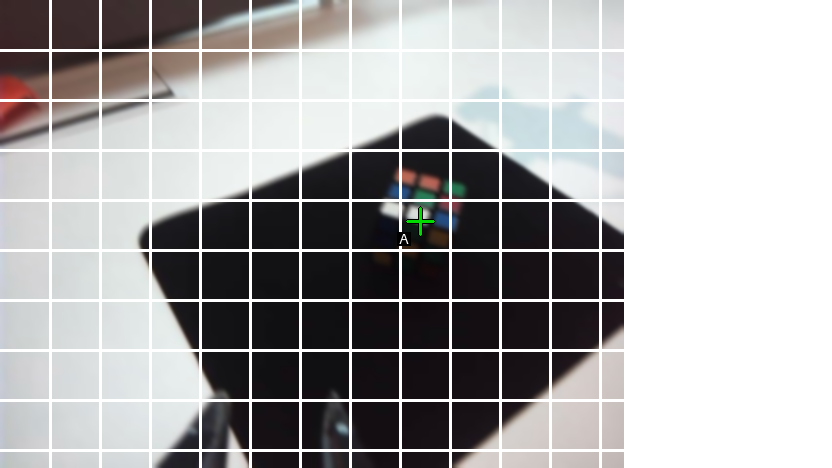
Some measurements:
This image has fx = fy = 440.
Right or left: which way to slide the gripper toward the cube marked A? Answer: right
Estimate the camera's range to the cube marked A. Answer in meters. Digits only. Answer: 0.33
